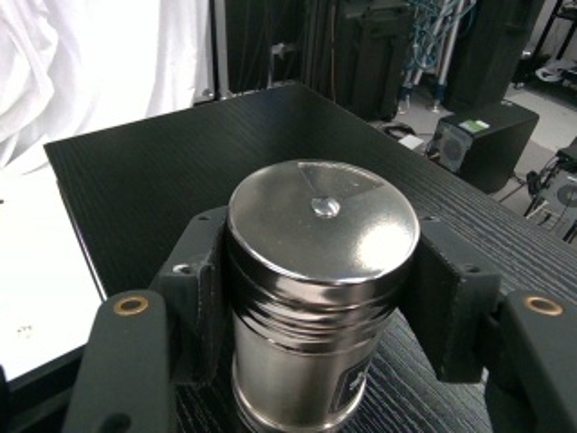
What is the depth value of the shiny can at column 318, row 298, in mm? Around 63 mm
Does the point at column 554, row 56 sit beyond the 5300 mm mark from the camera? No
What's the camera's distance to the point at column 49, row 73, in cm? Around 147.6 cm
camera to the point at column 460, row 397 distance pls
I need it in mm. Around 136 mm
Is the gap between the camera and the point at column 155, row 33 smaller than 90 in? Yes
